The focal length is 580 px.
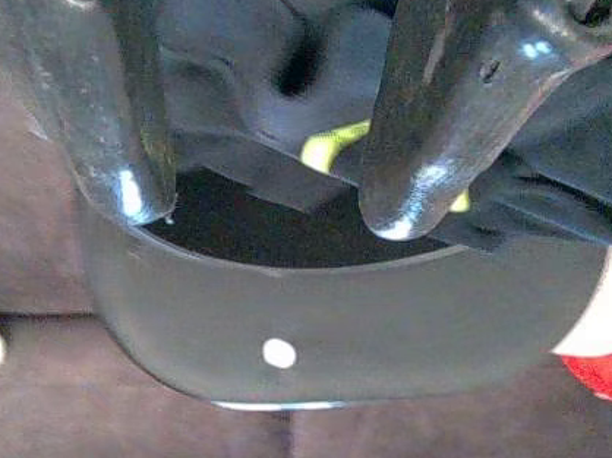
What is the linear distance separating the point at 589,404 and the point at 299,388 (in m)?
0.673

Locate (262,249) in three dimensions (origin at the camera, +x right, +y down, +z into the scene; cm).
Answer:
(-2.5, 1.2, 33.6)

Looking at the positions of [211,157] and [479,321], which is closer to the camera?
[211,157]

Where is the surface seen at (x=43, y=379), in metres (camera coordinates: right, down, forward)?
(-0.379, 0.217, 0.807)

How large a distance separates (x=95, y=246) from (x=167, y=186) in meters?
0.303

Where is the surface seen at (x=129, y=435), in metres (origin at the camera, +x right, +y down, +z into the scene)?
(-0.257, 0.301, 0.822)

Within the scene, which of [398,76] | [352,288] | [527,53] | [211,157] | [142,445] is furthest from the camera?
[142,445]

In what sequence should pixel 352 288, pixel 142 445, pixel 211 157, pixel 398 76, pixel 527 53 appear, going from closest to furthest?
pixel 527 53 < pixel 398 76 < pixel 211 157 < pixel 352 288 < pixel 142 445

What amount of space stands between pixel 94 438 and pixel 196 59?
789 millimetres

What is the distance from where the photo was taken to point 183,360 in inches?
14.91

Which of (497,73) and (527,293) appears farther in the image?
(527,293)

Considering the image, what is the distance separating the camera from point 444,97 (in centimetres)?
7.1

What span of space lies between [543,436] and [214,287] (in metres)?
0.706

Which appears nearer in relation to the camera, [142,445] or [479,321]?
[479,321]

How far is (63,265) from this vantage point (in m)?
0.693

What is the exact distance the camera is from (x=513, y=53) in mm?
64

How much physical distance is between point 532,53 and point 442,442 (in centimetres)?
88.4

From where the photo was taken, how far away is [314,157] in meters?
0.191

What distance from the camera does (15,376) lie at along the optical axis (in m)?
0.803

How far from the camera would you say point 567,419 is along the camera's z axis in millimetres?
881

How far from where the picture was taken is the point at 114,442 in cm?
82.0

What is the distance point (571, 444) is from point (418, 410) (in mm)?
237

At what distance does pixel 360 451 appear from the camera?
0.855m
